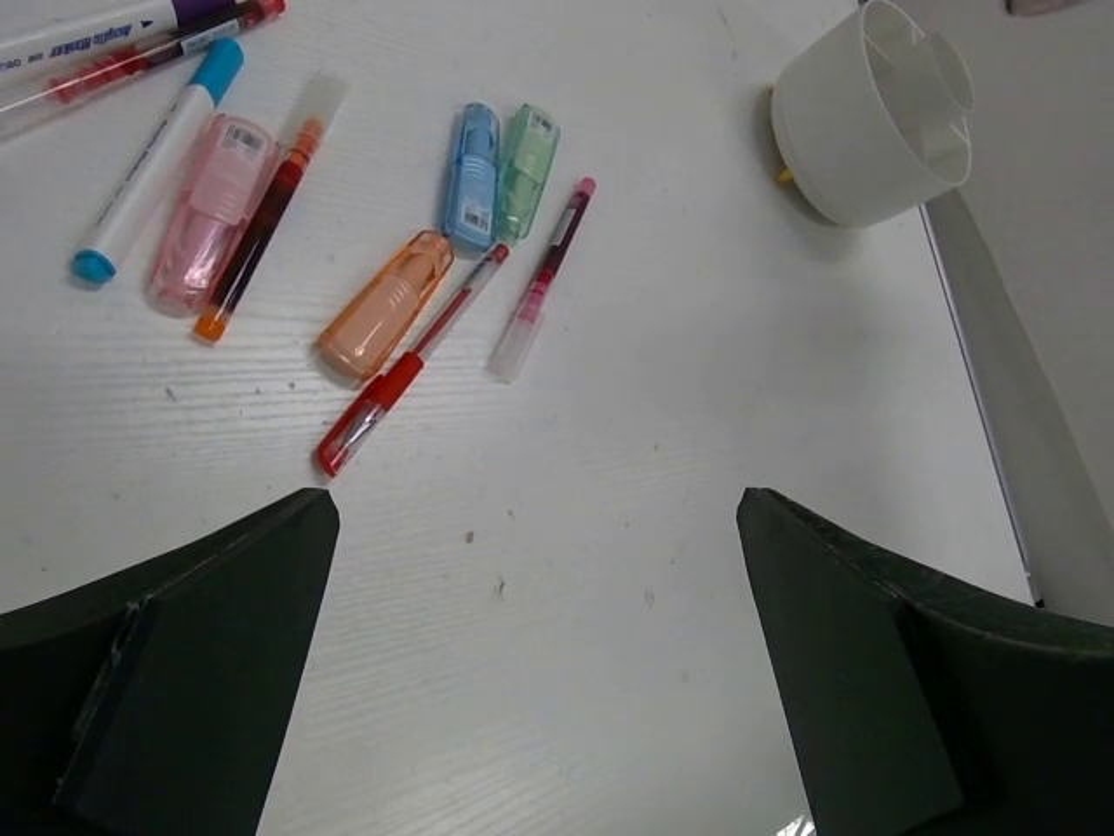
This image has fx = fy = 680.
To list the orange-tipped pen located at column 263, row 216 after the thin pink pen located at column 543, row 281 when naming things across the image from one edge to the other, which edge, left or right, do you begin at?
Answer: right
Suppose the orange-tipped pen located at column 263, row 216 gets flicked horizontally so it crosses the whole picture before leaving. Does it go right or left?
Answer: right
